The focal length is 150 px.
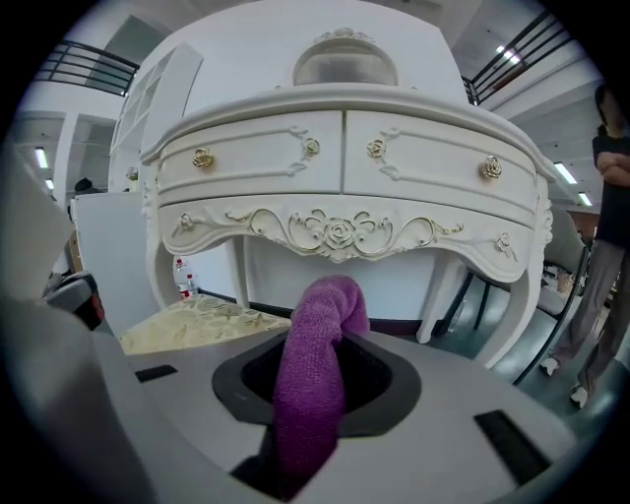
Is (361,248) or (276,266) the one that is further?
(276,266)

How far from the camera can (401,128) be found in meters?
0.144

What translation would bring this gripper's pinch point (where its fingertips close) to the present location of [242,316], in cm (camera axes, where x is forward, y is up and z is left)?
(10.1, -4.5, 11.1)

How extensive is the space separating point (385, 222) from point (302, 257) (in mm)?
527

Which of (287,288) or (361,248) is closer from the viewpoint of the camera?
(361,248)

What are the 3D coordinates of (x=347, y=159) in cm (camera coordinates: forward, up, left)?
(17.0, 12.0, -3.8)

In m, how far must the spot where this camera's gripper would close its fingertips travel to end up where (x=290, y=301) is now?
0.683

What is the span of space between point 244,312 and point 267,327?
0.055 metres

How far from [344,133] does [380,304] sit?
702mm

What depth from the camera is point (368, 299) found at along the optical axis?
0.674m

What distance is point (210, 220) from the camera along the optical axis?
0.200 metres

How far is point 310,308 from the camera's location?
0.086 metres

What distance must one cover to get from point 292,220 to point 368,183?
10.8 centimetres

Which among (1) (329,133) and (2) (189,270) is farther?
(2) (189,270)

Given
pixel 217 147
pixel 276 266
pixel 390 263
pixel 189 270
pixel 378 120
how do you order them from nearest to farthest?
pixel 378 120 → pixel 217 147 → pixel 390 263 → pixel 276 266 → pixel 189 270

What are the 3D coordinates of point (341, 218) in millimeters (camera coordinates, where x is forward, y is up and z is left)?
(180, 44, -28)

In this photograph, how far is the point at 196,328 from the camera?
0.164 m

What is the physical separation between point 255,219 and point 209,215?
0.269 feet

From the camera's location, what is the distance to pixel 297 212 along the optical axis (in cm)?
18.9

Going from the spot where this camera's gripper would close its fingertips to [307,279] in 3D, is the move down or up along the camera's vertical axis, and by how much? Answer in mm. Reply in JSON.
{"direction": "down", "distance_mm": 68}

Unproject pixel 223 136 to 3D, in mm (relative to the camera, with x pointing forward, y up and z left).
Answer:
(167, 177, 142)

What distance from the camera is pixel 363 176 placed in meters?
0.172

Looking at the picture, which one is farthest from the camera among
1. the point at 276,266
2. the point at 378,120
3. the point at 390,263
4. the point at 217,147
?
the point at 276,266

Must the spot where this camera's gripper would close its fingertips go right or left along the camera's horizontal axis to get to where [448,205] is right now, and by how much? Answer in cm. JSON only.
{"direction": "right", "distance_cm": 17.6}

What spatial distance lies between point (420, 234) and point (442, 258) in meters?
0.518

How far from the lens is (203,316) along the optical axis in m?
0.190

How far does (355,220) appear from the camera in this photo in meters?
0.179
